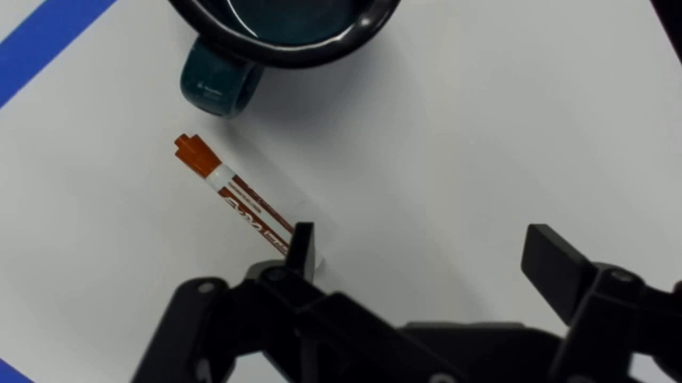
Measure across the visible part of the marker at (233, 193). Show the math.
Real size ≈ 1.7 cm
Opposite edges: (226, 202), (244, 182)
Size in the image = √((244 − 226)² + (202 − 182)²) = 27 px
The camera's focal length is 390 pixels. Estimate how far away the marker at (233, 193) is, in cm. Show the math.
Depth = focal length × real size / size in the image = 390 × 1.7 / 27 = 24.6 cm
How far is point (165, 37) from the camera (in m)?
0.237
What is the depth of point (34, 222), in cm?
25.8
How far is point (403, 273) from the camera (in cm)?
29.3
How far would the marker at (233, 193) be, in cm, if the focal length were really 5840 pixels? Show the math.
Depth = focal length × real size / size in the image = 5840 × 1.7 / 27 = 367.7 cm
